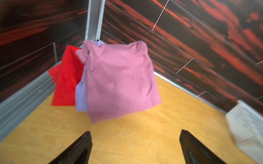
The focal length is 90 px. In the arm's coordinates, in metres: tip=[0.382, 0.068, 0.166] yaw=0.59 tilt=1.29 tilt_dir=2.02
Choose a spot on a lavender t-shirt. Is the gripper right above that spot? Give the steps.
Lavender t-shirt: at (80, 96)
Where the gripper would land: (101, 157)
Offset right in the picture ≈ -0.080 m
Offset up in the picture ≈ 0.093 m
Picture right, in the arm's axes = (cos(yaw), sin(yaw)) = (cos(0.59), sin(0.59)) = (0.831, 0.556)
Picture up, in the arm's axes = (-sin(yaw), cos(yaw)) = (-0.556, 0.831)
Move = offset right × picture right + offset up × picture up = -0.080 × (0.831, 0.556) + 0.093 × (-0.556, 0.831) = (-0.118, 0.033) m
Goal = tip + move = (0.382, 0.068) + (-0.118, 0.033) = (0.264, 0.101) m
Distance to move = √((-0.118)² + 0.033²) = 0.123 m
Lined up (within 0.02 m)? 0.123 ≥ 0.02, so no
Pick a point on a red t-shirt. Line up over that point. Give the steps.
Red t-shirt: at (65, 76)
Where the gripper would land: (101, 157)
Offset right in the picture ≈ -0.128 m
Offset up in the picture ≈ 0.133 m
Picture right, in the arm's axes = (cos(yaw), sin(yaw)) = (cos(0.59), sin(0.59)) = (0.831, 0.556)
Picture up, in the arm's axes = (-sin(yaw), cos(yaw)) = (-0.556, 0.831)
Move = offset right × picture right + offset up × picture up = -0.128 × (0.831, 0.556) + 0.133 × (-0.556, 0.831) = (-0.180, 0.039) m
Goal = tip + move = (0.382, 0.068) + (-0.180, 0.039) = (0.202, 0.107) m
Distance to move = √((-0.180)² + 0.039²) = 0.184 m
Already lined up (within 0.02 m)? 0.184 ≥ 0.02, so no
